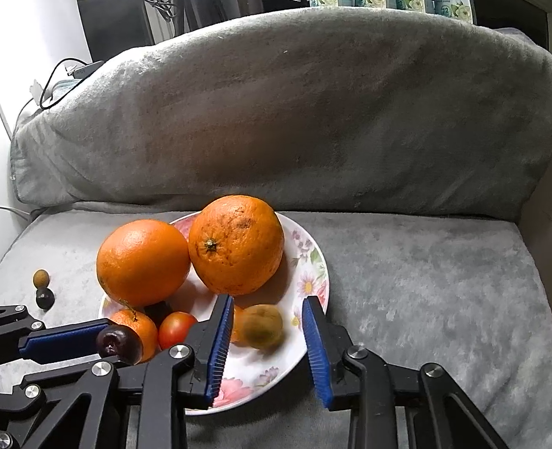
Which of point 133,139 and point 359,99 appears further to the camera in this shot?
point 133,139

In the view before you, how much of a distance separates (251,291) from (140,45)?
41.80 inches

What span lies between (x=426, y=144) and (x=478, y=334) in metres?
0.16

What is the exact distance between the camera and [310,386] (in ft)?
0.45

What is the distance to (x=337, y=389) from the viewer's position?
0.07m

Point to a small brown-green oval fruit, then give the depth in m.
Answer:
(261, 327), 0.141 m

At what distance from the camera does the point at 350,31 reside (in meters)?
0.15

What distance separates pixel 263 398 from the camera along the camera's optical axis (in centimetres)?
13.3

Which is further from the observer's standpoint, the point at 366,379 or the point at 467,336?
the point at 467,336

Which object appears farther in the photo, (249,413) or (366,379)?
(249,413)

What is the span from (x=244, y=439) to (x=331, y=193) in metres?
0.21

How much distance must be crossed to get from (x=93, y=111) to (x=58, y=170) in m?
0.19

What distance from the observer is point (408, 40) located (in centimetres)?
14.0

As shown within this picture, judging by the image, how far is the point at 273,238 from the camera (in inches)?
6.65

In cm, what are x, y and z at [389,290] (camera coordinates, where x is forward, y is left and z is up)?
(17.8, -8.6, -4.8)

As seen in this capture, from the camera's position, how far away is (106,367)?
0.06 metres

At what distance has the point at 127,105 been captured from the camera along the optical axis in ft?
0.69

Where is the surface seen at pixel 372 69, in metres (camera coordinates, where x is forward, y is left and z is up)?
(0.164, -0.074, 0.118)
